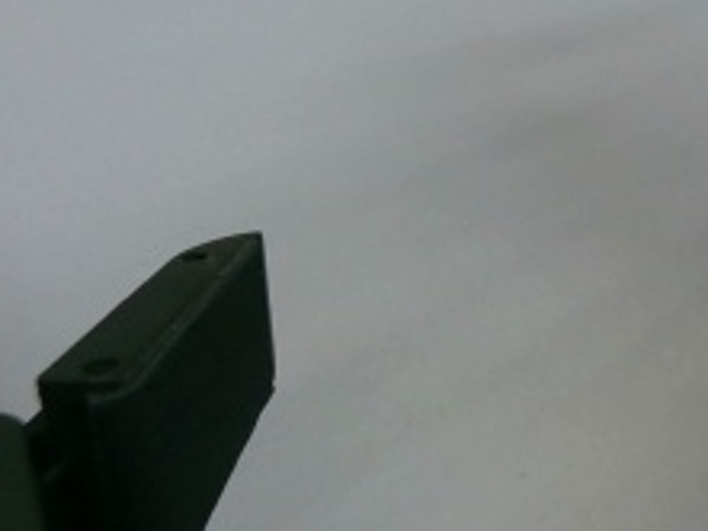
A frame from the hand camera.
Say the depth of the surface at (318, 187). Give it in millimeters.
Maybe 299mm.
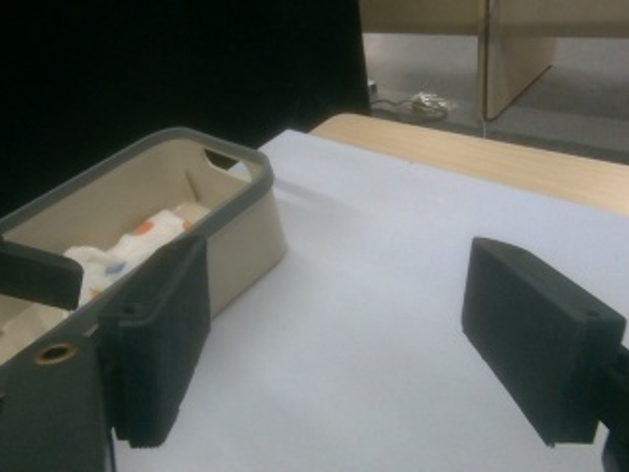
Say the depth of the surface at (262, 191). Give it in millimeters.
Maybe 325mm.
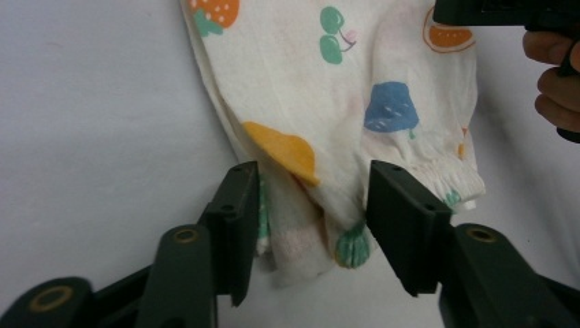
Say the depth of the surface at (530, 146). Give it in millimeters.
Maybe 263mm.
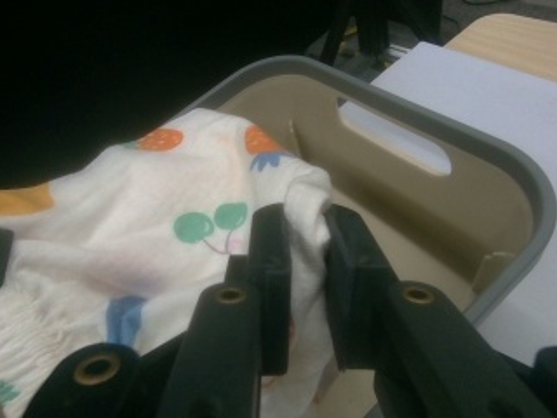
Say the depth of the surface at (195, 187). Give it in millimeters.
Maybe 145mm.
